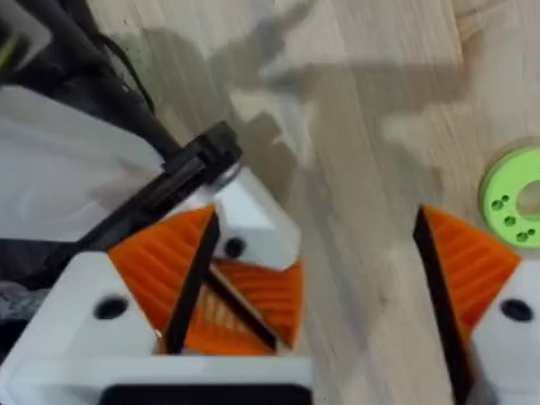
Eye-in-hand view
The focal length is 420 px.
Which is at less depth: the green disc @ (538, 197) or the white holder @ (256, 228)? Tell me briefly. The white holder is the nearer one.
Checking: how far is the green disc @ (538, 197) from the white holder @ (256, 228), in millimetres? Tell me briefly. 285 millimetres
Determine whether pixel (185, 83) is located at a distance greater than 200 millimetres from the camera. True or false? true
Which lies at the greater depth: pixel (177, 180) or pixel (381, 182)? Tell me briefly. Pixel (381, 182) is further.
